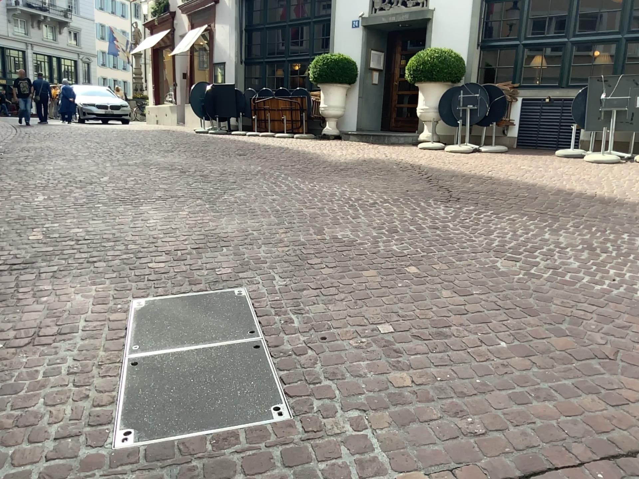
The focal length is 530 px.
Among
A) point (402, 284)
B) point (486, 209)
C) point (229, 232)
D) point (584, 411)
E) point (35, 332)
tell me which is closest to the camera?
point (584, 411)

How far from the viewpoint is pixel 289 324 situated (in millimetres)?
2771

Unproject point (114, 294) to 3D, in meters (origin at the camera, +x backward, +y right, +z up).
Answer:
(-3.11, -1.17, -0.32)

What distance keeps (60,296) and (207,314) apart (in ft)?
3.00

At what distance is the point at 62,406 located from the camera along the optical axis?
2092 mm

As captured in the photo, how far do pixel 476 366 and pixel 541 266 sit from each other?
1469 mm

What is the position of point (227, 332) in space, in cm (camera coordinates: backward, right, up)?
(-270, -44, -47)

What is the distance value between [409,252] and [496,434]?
2.02m

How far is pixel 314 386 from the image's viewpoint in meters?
2.23

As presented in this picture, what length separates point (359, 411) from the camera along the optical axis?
6.80 ft

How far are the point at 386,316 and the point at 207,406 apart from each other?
114 cm

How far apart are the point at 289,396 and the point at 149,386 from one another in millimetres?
598

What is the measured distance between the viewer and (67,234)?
420cm

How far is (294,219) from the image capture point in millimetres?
4672

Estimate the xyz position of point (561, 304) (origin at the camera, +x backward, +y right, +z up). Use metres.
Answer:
(-3.01, 1.40, -0.37)

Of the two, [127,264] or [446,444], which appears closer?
[446,444]

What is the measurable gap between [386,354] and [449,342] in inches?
13.6

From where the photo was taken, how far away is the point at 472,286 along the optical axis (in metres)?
3.25

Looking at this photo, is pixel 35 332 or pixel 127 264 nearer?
pixel 35 332

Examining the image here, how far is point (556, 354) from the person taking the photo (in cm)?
249

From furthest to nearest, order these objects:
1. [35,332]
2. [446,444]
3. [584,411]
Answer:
[35,332]
[584,411]
[446,444]

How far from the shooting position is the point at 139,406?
6.91 ft

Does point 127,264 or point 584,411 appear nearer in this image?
point 584,411
